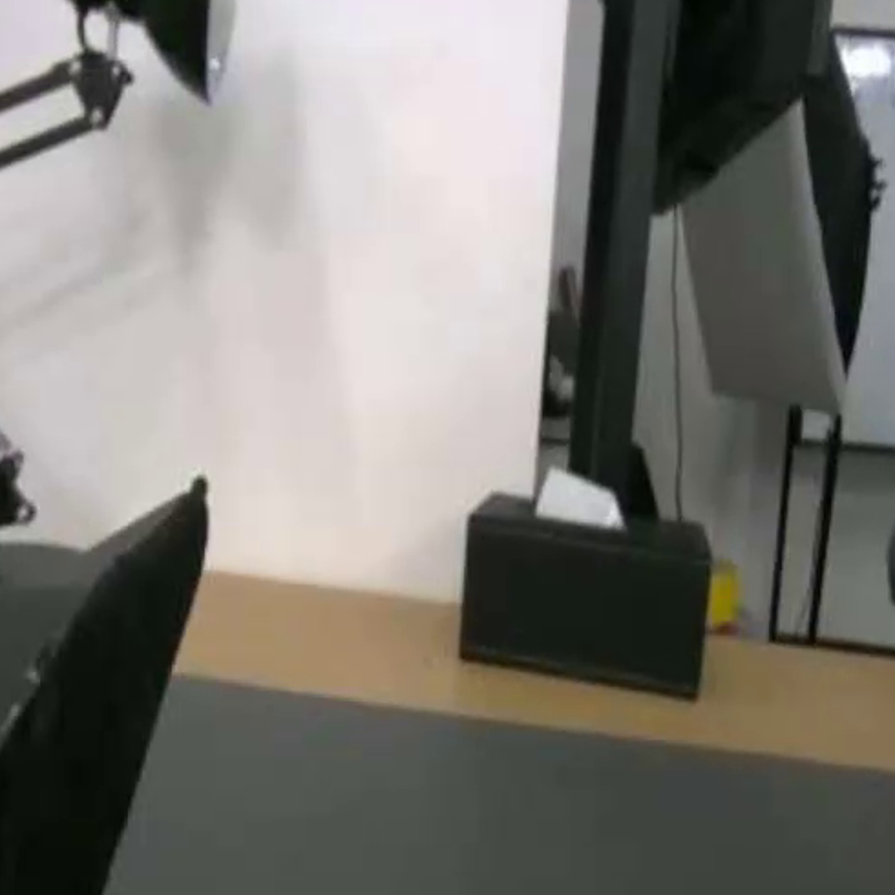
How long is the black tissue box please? 18.9 cm
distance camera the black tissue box 69.6 cm
